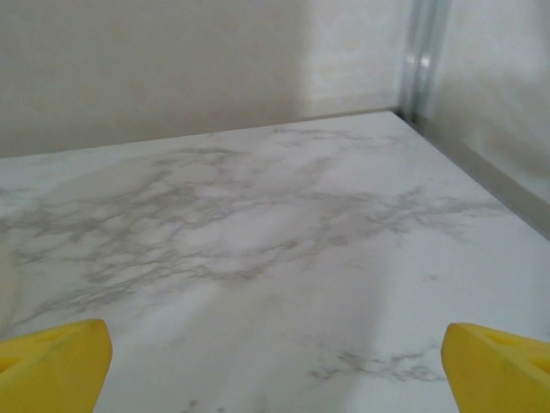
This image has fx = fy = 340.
### Which is more close to camera, the point at column 335, row 399 or the point at column 192, row 246?
I'd say the point at column 335, row 399.

### Which is more close to camera, the point at column 357, row 119 or the point at column 211, row 378?
I'd say the point at column 211, row 378.

### Which is more close to camera, the point at column 63, row 273 or the point at column 373, row 128?
I'd say the point at column 63, row 273.

### How far off is the point at column 532, row 320 from whoever took this picture, in metres?
Maybe 0.203 meters.

